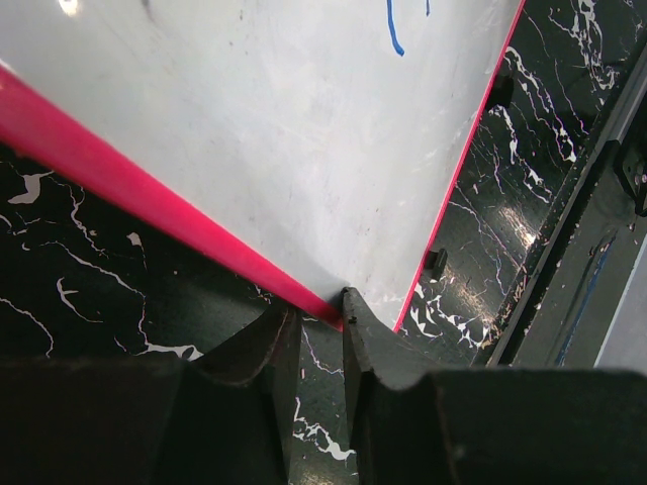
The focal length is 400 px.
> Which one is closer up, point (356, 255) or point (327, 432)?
Point (356, 255)
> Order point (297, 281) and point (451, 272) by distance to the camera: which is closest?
Point (297, 281)
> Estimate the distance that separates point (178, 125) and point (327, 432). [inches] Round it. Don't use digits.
Nine inches
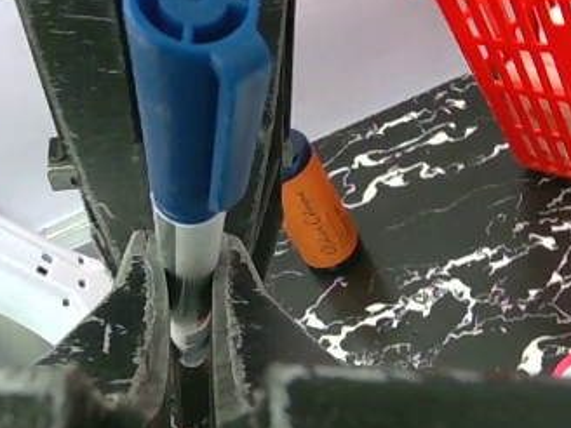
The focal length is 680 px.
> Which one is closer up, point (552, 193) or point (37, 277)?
Point (37, 277)
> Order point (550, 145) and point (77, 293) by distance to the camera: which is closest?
Point (77, 293)
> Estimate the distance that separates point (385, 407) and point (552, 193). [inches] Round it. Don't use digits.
Twenty-four inches
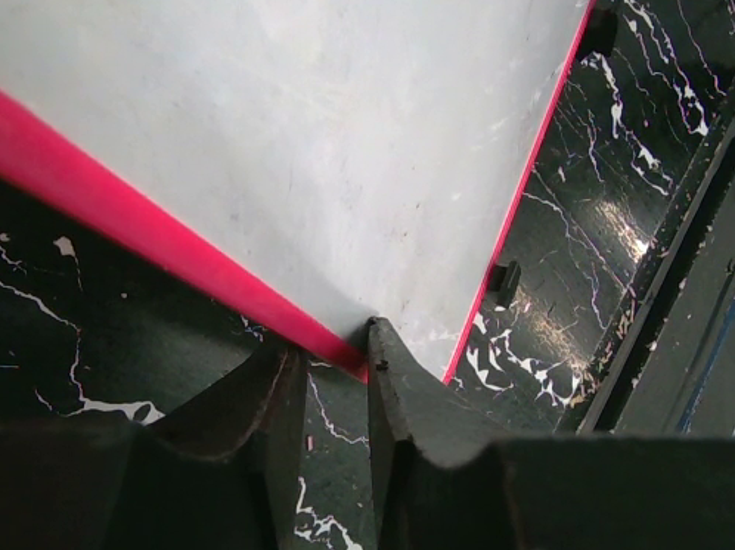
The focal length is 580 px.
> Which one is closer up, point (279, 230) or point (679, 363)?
Point (279, 230)
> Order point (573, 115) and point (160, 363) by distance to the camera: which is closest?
Point (160, 363)
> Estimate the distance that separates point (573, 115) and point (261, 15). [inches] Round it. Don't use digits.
Eleven inches
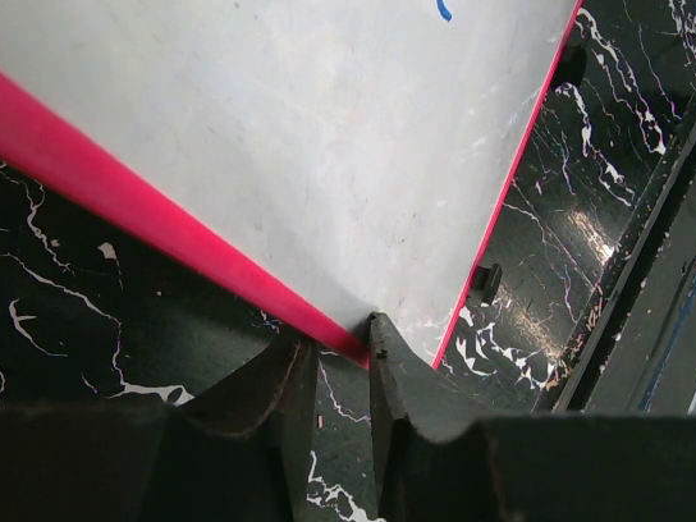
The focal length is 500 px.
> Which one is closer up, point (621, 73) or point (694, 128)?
Point (621, 73)
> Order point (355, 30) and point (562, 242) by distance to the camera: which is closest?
Point (355, 30)
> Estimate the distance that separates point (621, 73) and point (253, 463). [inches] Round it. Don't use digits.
Sixteen inches
